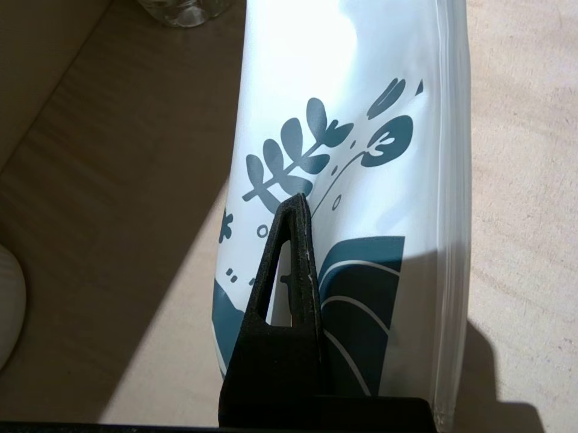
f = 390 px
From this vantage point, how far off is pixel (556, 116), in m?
0.167 m

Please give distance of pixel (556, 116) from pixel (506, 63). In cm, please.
3.3 cm

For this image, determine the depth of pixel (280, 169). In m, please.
0.160 m

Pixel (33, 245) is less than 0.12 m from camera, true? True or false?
false

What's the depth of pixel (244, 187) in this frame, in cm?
16.4 cm

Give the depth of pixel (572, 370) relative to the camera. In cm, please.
13.5 cm

